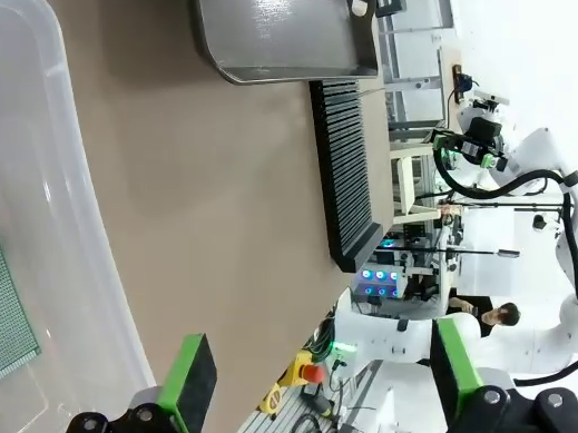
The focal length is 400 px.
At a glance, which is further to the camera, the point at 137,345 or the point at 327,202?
the point at 327,202

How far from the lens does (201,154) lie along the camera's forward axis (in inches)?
16.68

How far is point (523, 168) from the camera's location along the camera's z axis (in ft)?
2.447

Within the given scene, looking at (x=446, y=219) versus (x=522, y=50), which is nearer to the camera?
(x=446, y=219)

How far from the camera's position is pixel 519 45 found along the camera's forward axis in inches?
125.32

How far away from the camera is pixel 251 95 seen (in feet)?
1.643

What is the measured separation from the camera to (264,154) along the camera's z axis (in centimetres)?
53.0

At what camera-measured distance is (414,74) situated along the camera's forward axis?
3.719 metres

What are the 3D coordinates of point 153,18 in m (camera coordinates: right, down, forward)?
(-0.134, -0.193, 0.347)

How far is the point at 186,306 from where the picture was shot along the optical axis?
1.333 ft

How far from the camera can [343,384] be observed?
1106 mm

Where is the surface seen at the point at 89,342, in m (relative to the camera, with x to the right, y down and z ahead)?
(-0.154, 0.096, 0.275)

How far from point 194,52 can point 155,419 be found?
391mm

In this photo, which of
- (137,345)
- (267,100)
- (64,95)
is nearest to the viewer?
(64,95)

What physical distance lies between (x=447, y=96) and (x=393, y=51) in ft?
5.500

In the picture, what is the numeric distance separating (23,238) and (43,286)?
1.57 inches

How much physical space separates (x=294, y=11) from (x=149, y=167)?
244mm

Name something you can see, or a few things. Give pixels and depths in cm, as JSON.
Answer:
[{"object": "tub", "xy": [60, 206], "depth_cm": 21.0}]
